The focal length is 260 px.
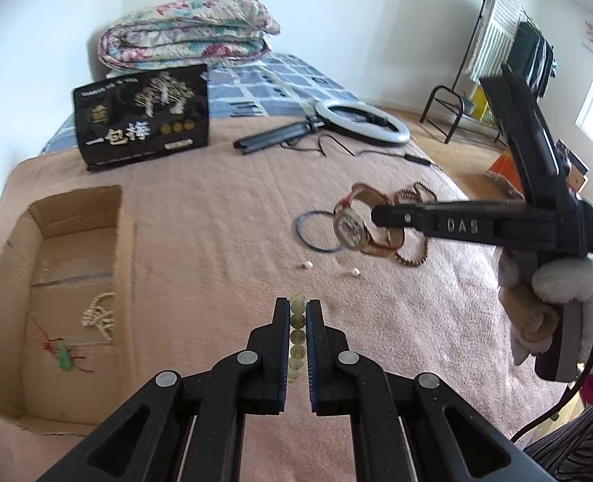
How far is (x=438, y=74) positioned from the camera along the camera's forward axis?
5.400 feet

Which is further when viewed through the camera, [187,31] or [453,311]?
[187,31]

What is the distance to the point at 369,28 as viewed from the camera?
1267mm

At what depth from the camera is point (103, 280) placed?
8.98 inches

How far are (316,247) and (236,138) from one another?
282mm

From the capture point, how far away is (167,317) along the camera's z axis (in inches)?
8.97

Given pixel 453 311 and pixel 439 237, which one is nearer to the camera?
pixel 439 237

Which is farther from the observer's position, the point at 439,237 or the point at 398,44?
the point at 398,44

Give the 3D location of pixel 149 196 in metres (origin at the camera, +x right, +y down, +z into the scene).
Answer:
(-0.211, -0.064, 0.329)

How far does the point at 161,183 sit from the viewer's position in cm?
34.9

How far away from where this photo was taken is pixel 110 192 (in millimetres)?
245

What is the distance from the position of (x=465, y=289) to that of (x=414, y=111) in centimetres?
215.5

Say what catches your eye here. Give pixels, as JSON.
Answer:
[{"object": "white bead strand", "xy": [100, 320]}, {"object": "pale bead bracelet", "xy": [297, 337]}, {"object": "clothes rack", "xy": [503, 50]}, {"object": "green-and-red charm", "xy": [64, 354]}, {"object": "open cardboard box", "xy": [7, 312]}]

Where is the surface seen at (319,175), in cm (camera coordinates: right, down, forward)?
(3.8, -10.8, 42.2)

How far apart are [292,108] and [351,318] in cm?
57.1

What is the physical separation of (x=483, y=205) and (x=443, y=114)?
244.4 cm

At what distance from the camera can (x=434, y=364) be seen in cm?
23.8

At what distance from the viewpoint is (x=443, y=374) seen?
23.0cm
